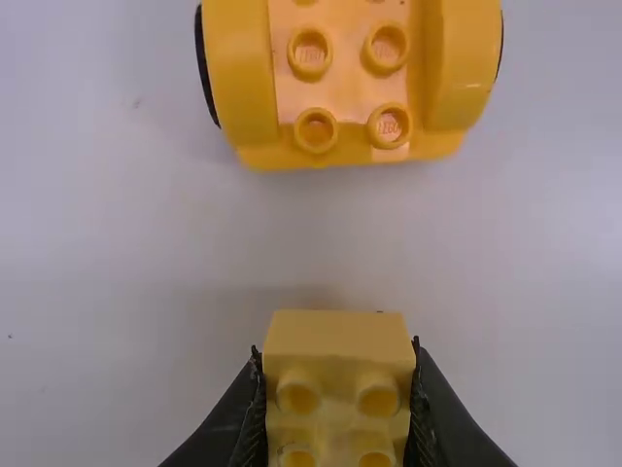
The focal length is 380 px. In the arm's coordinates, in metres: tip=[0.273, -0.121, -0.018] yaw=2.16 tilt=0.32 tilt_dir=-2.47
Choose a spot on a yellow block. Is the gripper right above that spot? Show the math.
Yellow block: at (339, 336)
Going straight down, the gripper lands at: (321, 375)
Gap right in the picture ≈ 0.005 m
Gap up in the picture ≈ 0.013 m
Picture right, in the arm's axes = (cos(yaw), sin(yaw)) = (cos(2.16), sin(2.16)) = (-0.556, 0.831)
Picture up, in the arm's axes = (-sin(yaw), cos(yaw)) = (-0.831, -0.556)
Move = gap right × picture right + gap up × picture up = 0.005 × (-0.556, 0.831) + 0.013 × (-0.831, -0.556) = (-0.014, -0.003) m
Goal = tip + move = (0.273, -0.121) + (-0.014, -0.003) = (0.259, -0.124) m
Length of the move = √((-0.014)² + (-0.003)²) = 0.014 m
Lined up (within 0.02 m)? 0.014 < 0.02, so yes
